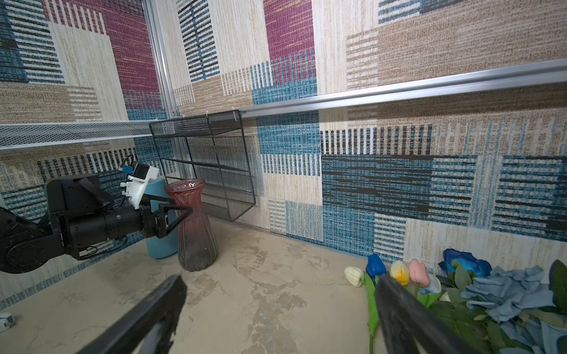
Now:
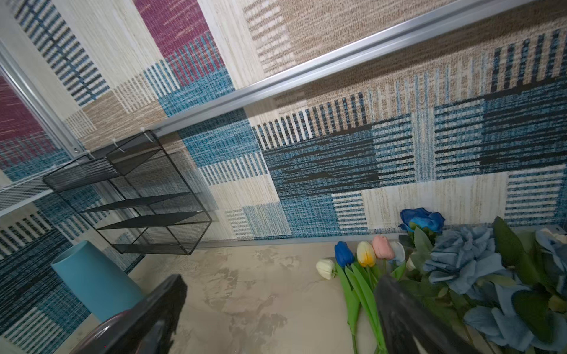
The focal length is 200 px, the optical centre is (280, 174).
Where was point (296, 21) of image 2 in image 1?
[388, 54]
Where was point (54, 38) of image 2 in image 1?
[197, 30]
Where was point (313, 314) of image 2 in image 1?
[333, 308]
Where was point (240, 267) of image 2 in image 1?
[269, 250]
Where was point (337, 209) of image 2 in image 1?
[376, 230]
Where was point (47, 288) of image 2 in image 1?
[117, 207]
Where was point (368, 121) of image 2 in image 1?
[432, 153]
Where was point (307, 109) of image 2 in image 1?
[376, 127]
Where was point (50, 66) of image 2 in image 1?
[185, 49]
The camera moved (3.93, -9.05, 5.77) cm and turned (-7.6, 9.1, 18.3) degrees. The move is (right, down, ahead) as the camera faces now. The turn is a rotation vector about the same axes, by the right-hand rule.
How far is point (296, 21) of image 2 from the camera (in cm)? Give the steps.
In image 1: (388, 54)
Lens distortion: small, but non-square pixels can throw off triangulation
Estimated depth ≈ 34.3 cm
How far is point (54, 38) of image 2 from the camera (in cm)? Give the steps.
In image 1: (197, 30)
Lens distortion: small, but non-square pixels can throw off triangulation
Estimated depth ≈ 48.4 cm
